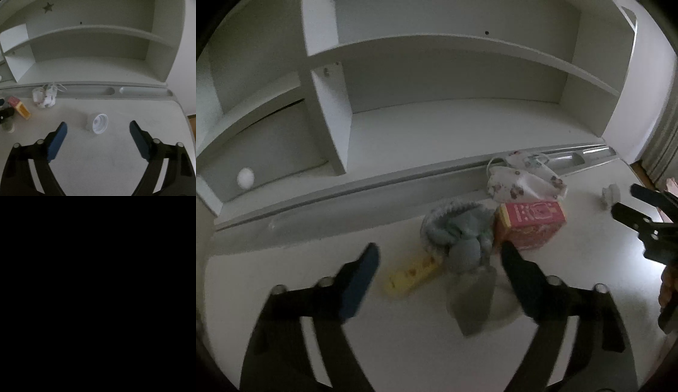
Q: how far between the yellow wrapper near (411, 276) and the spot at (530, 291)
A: about 3.7 in
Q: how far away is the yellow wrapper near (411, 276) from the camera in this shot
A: about 5.3 in
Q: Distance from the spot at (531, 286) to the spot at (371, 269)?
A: about 3.3 in
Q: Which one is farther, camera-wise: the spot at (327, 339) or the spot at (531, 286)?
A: the spot at (531, 286)
